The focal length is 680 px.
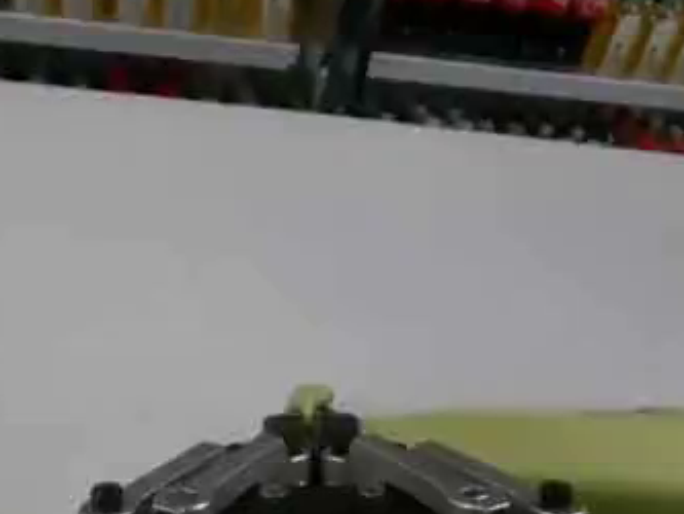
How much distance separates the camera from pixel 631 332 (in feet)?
1.29

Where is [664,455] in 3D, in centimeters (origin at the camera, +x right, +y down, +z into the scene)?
(12.8, 8.0, 28.6)

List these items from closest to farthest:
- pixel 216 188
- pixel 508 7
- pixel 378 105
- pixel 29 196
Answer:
pixel 29 196
pixel 216 188
pixel 508 7
pixel 378 105

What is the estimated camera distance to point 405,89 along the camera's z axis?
1359 millimetres

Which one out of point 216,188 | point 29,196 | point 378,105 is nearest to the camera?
point 29,196

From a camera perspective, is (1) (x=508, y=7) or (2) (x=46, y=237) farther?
(1) (x=508, y=7)

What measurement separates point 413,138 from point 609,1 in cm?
79.2

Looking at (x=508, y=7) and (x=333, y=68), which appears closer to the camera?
(x=333, y=68)

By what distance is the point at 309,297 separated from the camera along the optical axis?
0.35m

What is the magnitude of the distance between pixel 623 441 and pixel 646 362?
0.09 meters

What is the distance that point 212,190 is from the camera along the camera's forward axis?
43.2 centimetres

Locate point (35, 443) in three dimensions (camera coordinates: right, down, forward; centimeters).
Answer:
(-10.9, 6.6, 23.1)

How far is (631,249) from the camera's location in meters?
0.49

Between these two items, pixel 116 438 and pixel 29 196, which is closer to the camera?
pixel 116 438

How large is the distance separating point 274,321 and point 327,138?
0.839 feet

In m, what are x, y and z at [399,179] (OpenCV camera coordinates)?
(0.041, -0.057, 0.510)

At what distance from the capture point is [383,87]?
135.2 centimetres

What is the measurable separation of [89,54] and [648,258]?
975mm

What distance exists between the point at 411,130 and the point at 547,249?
0.638ft

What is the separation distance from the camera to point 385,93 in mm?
1358

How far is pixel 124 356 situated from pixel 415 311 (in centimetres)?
15.5

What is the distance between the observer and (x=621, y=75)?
128.5cm

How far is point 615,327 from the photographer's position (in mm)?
391
